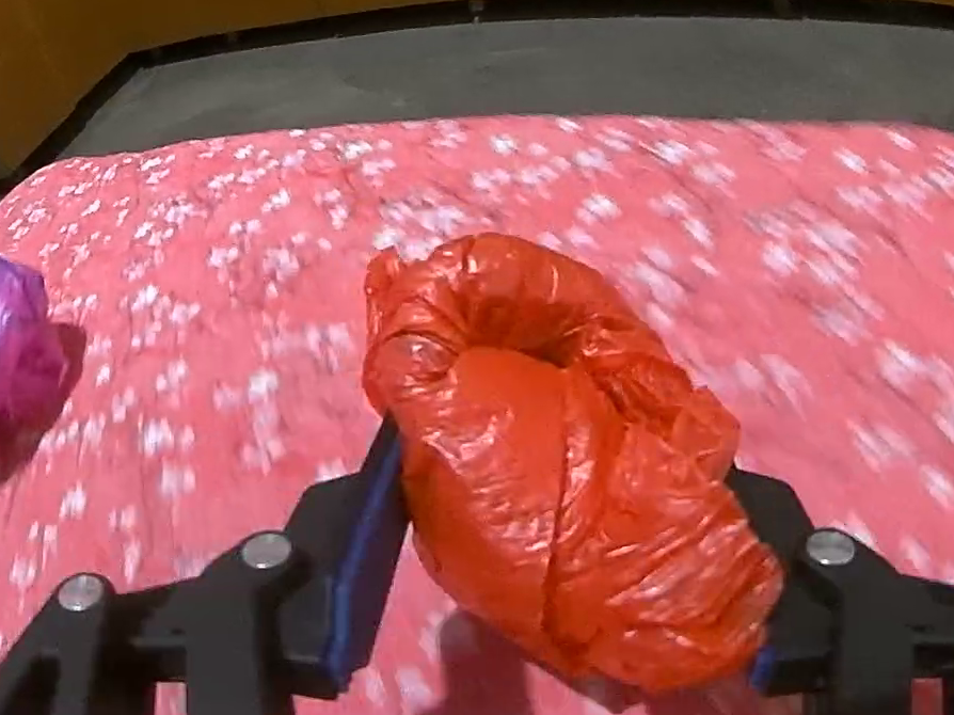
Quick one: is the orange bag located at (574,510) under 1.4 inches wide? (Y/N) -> N.
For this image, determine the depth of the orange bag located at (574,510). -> 3.2 inches.
